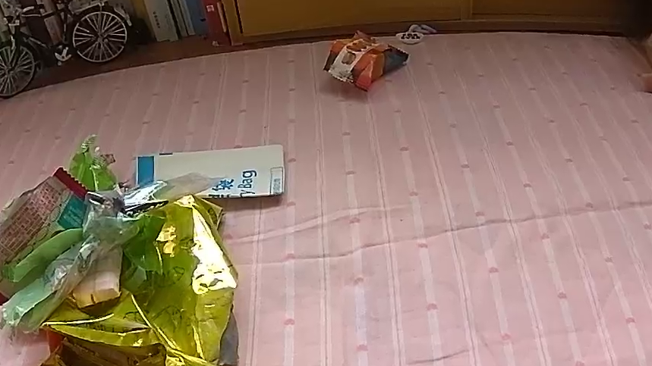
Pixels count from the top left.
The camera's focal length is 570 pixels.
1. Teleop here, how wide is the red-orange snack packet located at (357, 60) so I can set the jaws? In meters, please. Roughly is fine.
roughly 0.06 m
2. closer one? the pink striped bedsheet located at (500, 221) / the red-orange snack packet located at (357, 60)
The pink striped bedsheet, I think.
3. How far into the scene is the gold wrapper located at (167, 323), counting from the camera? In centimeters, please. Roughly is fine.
I'd say 33 cm.
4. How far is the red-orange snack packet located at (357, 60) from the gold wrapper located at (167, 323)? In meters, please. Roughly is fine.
Approximately 0.30 m.
